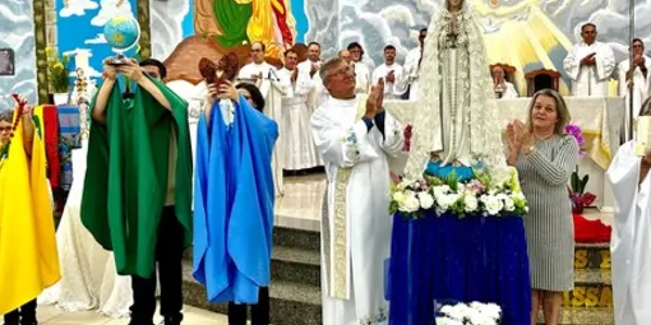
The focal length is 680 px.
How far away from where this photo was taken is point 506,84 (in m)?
8.89

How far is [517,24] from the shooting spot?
10.8 metres

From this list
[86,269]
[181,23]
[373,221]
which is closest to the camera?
[373,221]

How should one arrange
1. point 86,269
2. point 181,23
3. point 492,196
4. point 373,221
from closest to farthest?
1. point 492,196
2. point 373,221
3. point 86,269
4. point 181,23

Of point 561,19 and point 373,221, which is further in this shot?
point 561,19

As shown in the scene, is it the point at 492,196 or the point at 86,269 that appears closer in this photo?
the point at 492,196

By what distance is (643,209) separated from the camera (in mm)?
4004

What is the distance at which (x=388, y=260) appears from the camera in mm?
4246

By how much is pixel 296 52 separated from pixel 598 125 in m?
5.57

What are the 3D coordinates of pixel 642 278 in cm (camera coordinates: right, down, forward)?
(191, 70, 402)

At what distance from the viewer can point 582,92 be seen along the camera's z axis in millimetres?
9809

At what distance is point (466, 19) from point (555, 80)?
192 inches

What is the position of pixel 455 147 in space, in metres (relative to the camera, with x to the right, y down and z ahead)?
(0.75, -0.09, 3.90)

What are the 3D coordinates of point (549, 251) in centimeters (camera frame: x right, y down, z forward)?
(136, 54, 409)

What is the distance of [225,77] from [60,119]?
402 cm

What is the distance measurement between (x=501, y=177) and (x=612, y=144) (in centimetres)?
309

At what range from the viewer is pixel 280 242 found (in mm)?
5568

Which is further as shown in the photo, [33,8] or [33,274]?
[33,8]

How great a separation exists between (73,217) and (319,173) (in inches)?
178

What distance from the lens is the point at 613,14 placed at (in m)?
10.3

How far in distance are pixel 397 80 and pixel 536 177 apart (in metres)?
6.50

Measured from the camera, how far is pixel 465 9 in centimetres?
386

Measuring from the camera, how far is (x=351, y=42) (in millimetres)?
10995
